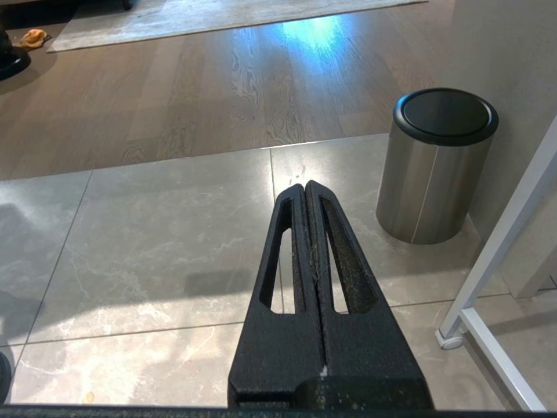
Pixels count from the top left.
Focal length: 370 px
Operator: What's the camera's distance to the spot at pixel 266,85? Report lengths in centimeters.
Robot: Approximately 143.6 cm
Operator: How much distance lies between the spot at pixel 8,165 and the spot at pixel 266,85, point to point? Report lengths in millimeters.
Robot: Approximately 950 mm
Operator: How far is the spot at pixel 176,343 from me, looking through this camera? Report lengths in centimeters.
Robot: Approximately 78.4 cm
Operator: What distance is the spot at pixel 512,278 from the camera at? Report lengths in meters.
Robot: Approximately 0.796 m
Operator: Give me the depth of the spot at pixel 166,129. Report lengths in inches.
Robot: Approximately 51.2 in
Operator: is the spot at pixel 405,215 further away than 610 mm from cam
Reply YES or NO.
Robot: YES
